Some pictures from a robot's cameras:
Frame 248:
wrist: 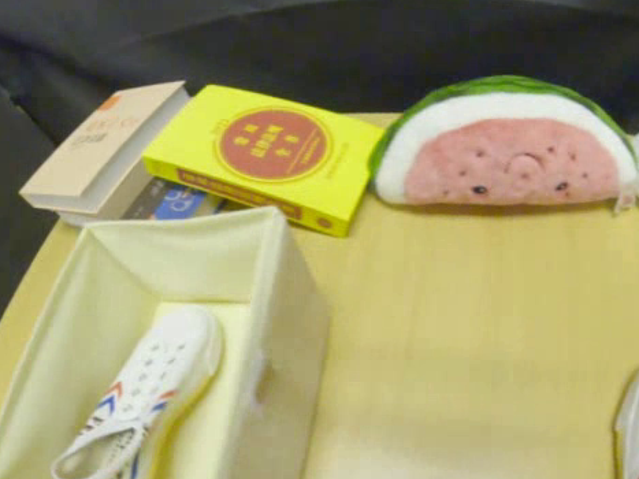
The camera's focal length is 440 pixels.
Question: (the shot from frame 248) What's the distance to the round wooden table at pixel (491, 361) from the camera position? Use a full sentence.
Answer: The picture puts the round wooden table at pixel (491, 361) at a depth of 35.4 cm.

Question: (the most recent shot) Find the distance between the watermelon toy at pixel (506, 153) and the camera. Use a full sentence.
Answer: Seen from the camera, the watermelon toy at pixel (506, 153) lies at a depth of 40.0 cm.

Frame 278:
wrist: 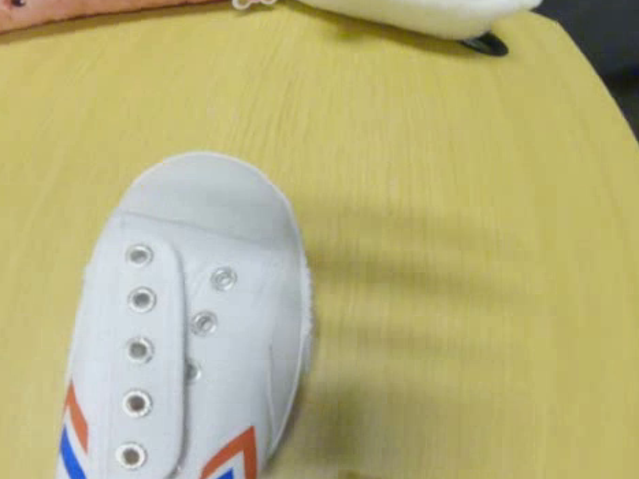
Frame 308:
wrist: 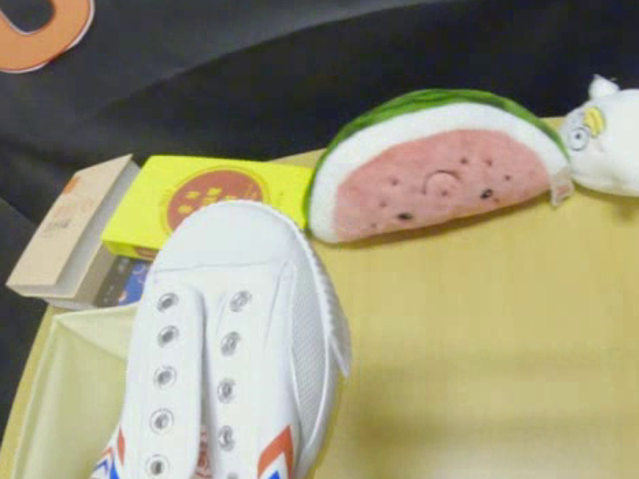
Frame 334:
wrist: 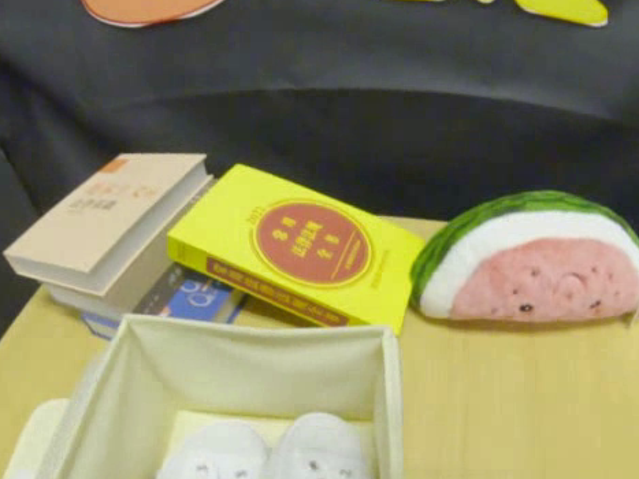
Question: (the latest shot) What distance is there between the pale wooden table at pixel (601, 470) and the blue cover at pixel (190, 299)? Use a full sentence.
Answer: The segment joining the pale wooden table at pixel (601, 470) and the blue cover at pixel (190, 299) has a length of 46.8 cm.

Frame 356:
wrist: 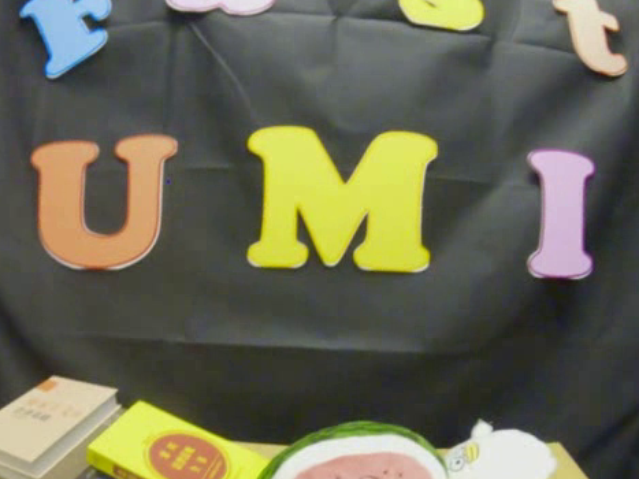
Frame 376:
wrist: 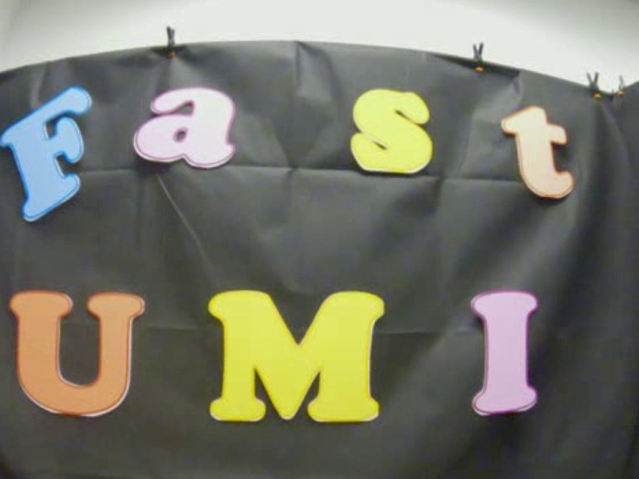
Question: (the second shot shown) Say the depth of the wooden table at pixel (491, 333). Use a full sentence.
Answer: Relative to the camera, the wooden table at pixel (491, 333) sits at a depth of 19.4 cm.

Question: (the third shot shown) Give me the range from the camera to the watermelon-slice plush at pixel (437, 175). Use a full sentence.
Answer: From the look of it, the watermelon-slice plush at pixel (437, 175) is 42.0 cm from the camera.

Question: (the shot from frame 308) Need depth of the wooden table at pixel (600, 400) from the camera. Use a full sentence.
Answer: The distance between the lens and the wooden table at pixel (600, 400) is 29.7 cm.

